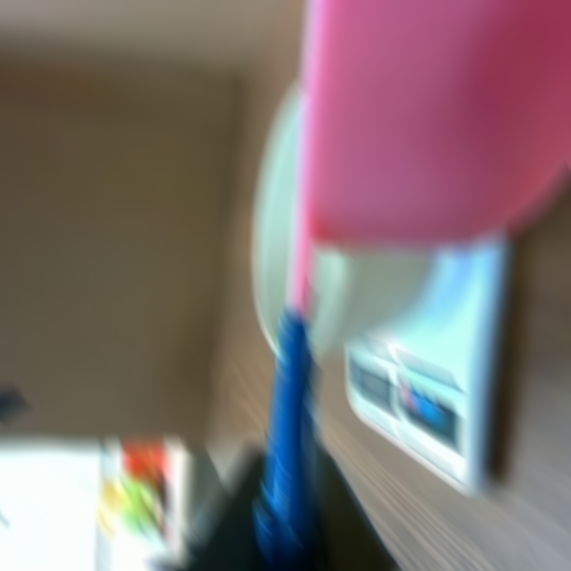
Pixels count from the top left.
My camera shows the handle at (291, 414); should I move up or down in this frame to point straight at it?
Up
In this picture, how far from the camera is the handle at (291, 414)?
76 mm
